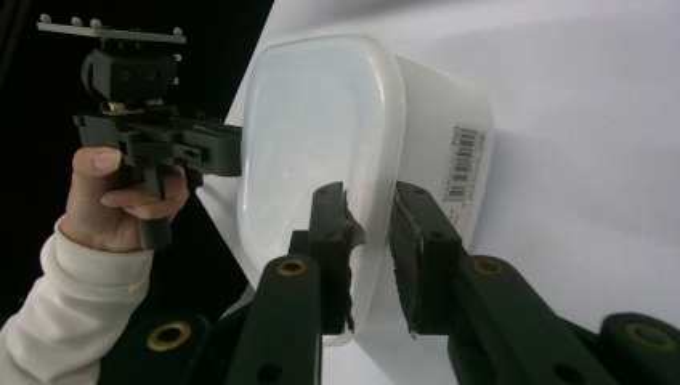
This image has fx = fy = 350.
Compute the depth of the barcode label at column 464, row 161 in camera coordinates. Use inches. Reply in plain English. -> Looks like 5.6 inches.
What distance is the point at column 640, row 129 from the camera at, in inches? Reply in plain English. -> Around 4.6 inches.
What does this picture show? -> Black gripper jaws are at the edge of a white container with a translucent lid, while a hand in a white sleeve holds another black handheld device on the other side.
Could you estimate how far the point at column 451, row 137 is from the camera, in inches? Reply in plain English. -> Close to 5.3 inches.
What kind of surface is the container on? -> A plain white surface
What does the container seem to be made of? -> Plastic
